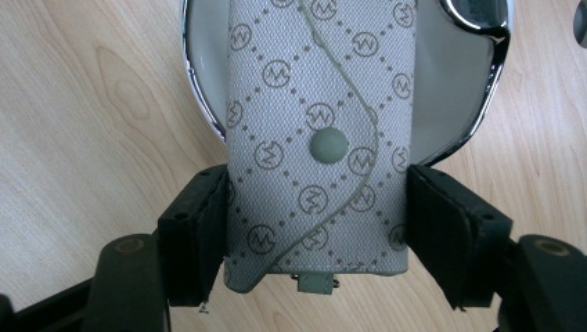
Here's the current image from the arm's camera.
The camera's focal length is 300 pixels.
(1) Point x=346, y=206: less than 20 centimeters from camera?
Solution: Yep
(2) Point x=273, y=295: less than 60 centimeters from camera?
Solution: Yep
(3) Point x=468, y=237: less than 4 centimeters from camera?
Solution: Nope
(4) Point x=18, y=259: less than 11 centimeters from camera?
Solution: Nope
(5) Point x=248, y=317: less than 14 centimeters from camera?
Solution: Nope
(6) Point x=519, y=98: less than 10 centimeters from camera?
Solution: Nope
